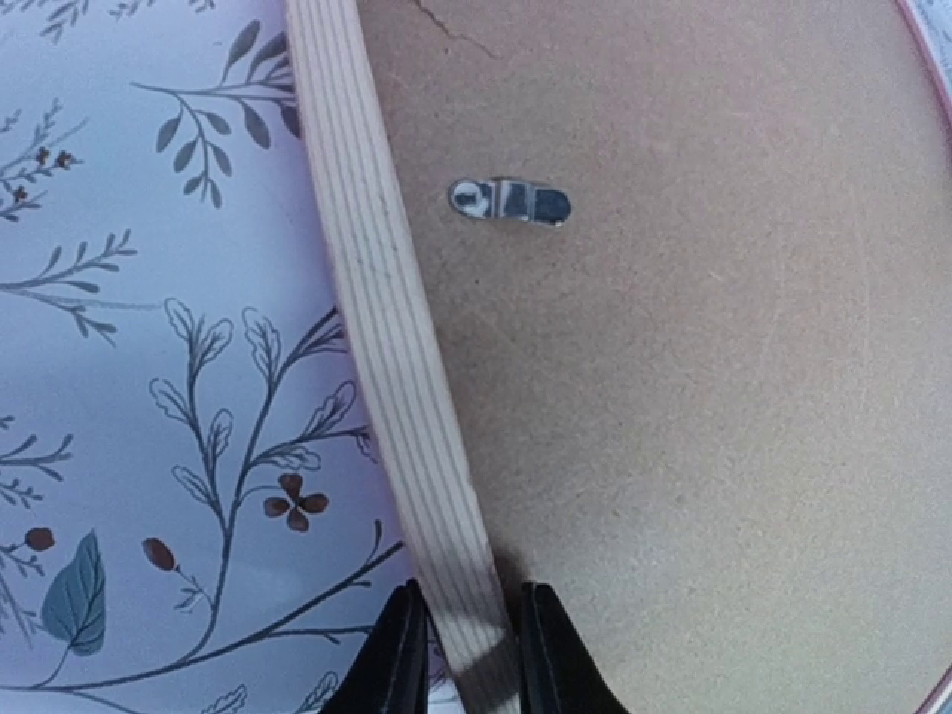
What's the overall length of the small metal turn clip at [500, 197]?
1.0 inches

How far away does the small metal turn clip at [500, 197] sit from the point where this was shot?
3.9 inches

